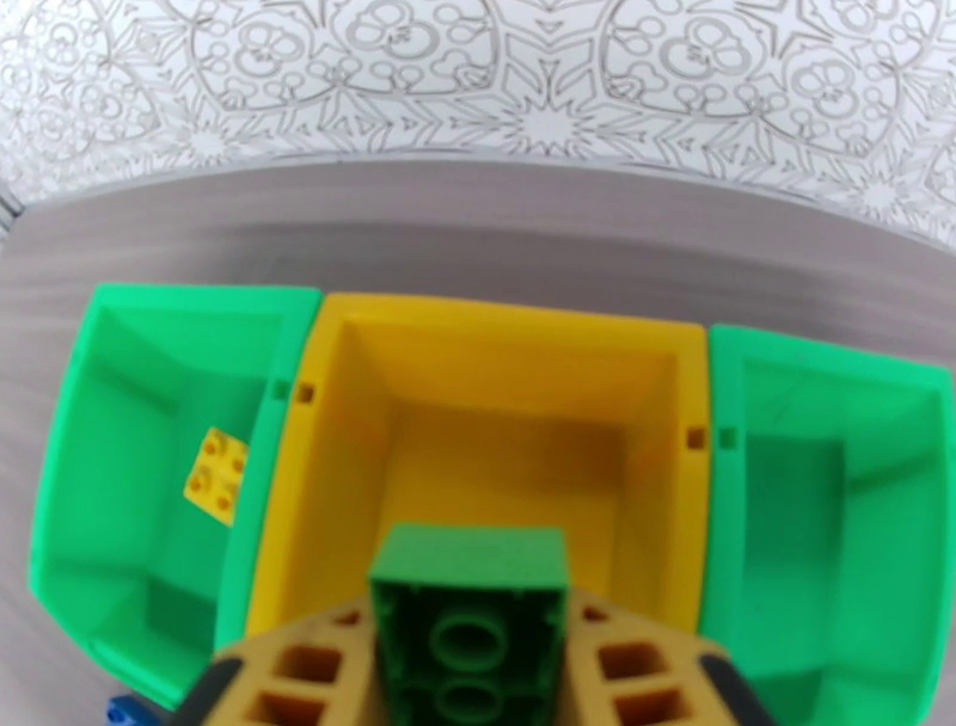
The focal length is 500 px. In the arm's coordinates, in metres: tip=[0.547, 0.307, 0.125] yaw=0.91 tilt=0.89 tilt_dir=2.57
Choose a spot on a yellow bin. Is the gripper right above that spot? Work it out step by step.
Yellow bin: pixel (502, 348)
Spot straight below the gripper: (486, 615)
Error right in the image ≈ 0.002 m
Error up in the image ≈ 0.077 m
Image right, in the arm's axes = (cos(yaw), sin(yaw)) = (cos(0.91), sin(0.91)) = (0.614, 0.790)
Image up, in the arm's axes = (-sin(yaw), cos(yaw)) = (-0.790, 0.614)
Move = error right * image right + error up * image up = 0.002 * (0.614, 0.790) + 0.077 * (-0.790, 0.614) = (-0.060, 0.049) m
Target = tip + move = (0.547, 0.307) + (-0.060, 0.049) = (0.487, 0.356) m
Distance to move = sqrt((-0.060)^2 + 0.049^2) = 0.077 m
Lined up (within 0.02 m)? 0.077 >= 0.02, so no
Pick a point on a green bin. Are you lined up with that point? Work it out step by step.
Green bin: pixel (73, 514)
Spot straight below the gripper: (486, 615)
Error right in the image ≈ -0.179 m
Error up in the image ≈ 0.013 m
Image right, in the arm's axes = (cos(yaw), sin(yaw)) = (cos(0.91), sin(0.91)) = (0.614, 0.790)
Image up, in the arm's axes = (-sin(yaw), cos(yaw)) = (-0.790, 0.614)
Move = error right * image right + error up * image up = -0.179 * (0.614, 0.790) + 0.013 * (-0.790, 0.614) = (-0.120, -0.133) m
Target = tip + move = (0.547, 0.307) + (-0.120, -0.133) = (0.427, 0.174) m
Distance to move = sqrt((-0.120)^2 + (-0.133)^2) = 0.179 m
Lined up (within 0.02 m)? 0.179 >= 0.02, so no
